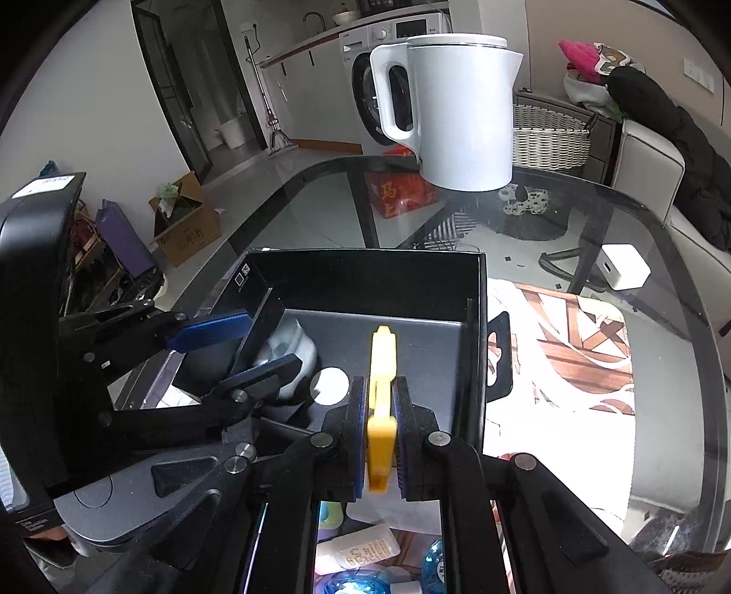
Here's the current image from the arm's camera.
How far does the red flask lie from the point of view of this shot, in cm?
Not in view
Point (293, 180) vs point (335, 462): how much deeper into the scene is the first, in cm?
40.0 cm
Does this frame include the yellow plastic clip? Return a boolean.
True
